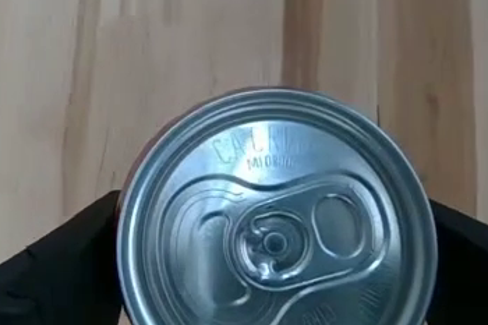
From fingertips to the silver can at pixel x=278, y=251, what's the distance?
1.0 inches

